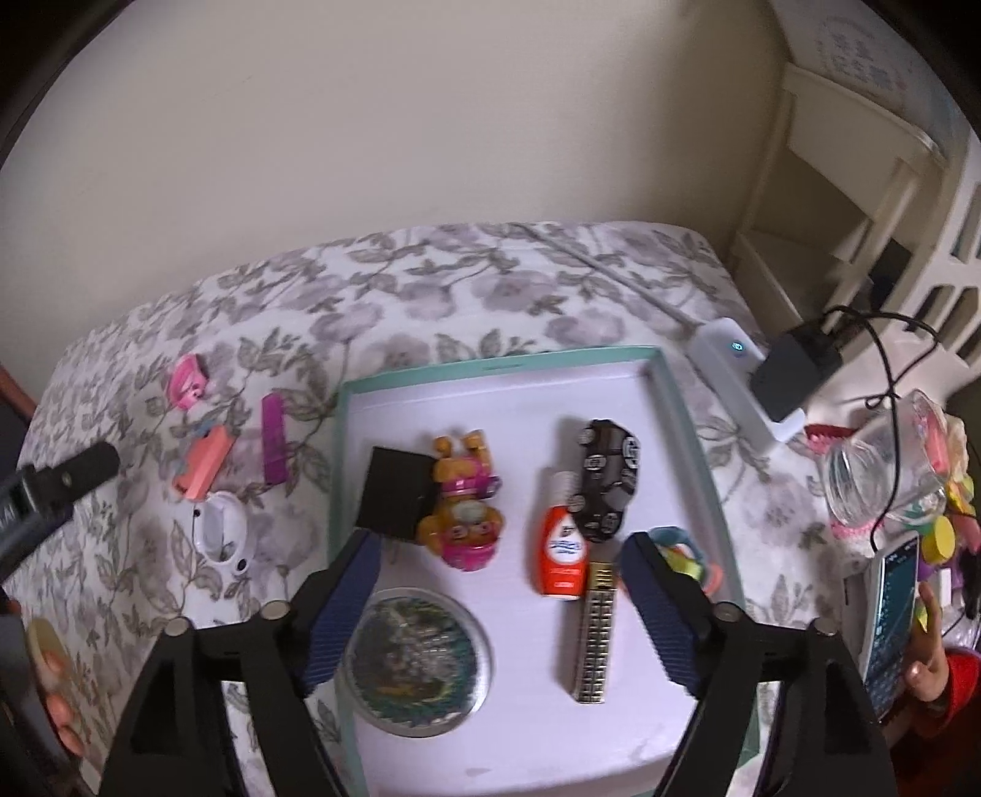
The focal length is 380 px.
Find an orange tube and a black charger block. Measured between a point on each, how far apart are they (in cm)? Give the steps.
Orange tube: pixel (560, 552), depth ≈ 19.7 cm
Black charger block: pixel (396, 494), depth ≈ 21.0 cm
Difference in the image plane ≈ 9.7 cm
Depth difference = 21.0 − 19.7 = 1.3 cm
Straight-line distance = √(difference in the image plane² + depth difference²) = √(9.7² + 1.3²) = 9.8 cm
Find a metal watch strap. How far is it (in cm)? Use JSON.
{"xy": [594, 632], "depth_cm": 17.6}
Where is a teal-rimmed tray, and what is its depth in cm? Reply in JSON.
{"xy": [692, 454], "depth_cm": 22.7}
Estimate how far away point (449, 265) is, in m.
0.351
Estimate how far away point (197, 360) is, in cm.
30.9
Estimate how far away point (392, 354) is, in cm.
29.8
